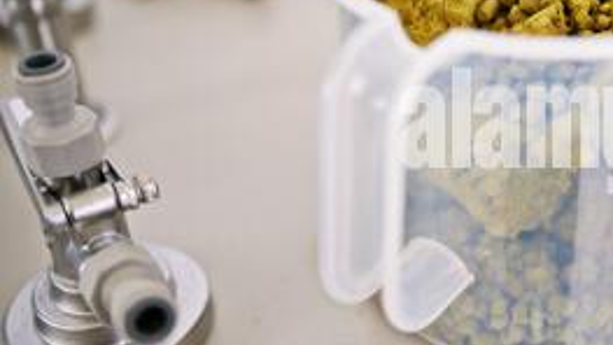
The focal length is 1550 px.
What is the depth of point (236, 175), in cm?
53.2
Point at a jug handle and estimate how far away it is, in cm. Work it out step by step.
Location: (374, 187)
Edge pixels: (353, 31), (397, 327)
Span in pixels = √((397 − 353)² + (327 − 31)²) = 299 px
True span ≈ 7.6 cm
Distance from the camera = focal length × true span ÷ span in pixels = 1550 × 7.6 ÷ 299 = 39.4 cm
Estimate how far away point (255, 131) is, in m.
0.557
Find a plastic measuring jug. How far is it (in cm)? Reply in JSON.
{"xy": [539, 208], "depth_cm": 41.6}
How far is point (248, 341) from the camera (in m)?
0.463
